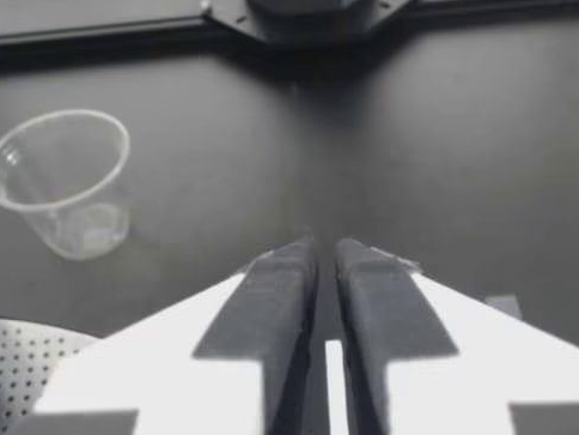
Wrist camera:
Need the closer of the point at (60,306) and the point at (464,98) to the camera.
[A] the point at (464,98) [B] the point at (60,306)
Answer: B
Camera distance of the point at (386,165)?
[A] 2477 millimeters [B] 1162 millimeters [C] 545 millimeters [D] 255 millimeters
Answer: C
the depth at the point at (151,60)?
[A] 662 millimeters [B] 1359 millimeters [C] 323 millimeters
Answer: A
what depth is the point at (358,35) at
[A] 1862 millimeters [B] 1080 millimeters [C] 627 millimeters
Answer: C
